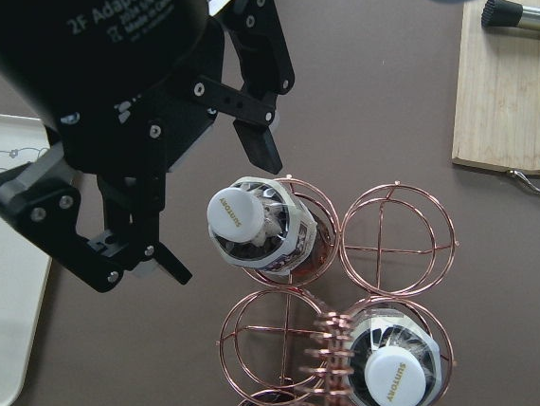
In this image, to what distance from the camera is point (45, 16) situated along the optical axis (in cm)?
11.9

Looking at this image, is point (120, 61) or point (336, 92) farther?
point (336, 92)

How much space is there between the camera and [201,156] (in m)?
0.495

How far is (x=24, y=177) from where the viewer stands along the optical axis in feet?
0.522

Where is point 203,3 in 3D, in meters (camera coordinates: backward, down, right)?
(-0.148, -0.067, -0.022)

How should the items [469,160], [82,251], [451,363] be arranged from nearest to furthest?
[82,251] < [451,363] < [469,160]

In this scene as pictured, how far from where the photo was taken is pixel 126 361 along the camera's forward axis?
443mm

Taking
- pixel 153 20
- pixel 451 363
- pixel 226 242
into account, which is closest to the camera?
pixel 153 20

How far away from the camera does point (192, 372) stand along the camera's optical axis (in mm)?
440

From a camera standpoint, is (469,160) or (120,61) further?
(469,160)

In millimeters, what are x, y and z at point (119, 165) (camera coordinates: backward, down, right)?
(-170, -14, -57)

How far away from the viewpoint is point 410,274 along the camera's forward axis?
0.460m

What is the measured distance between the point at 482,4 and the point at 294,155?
0.978 ft

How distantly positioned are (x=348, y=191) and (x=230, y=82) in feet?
0.615

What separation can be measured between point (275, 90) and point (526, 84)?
0.407m

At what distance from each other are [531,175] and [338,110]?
0.740ft

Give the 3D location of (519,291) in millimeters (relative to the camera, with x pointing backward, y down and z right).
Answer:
(-454, 93, 261)

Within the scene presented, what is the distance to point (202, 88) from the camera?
0.588 feet

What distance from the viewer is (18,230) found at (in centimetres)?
15.7

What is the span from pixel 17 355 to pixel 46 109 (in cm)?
39.6

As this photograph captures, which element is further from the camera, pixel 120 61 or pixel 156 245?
pixel 156 245

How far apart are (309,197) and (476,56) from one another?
25.9cm

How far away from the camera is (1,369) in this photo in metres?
0.440
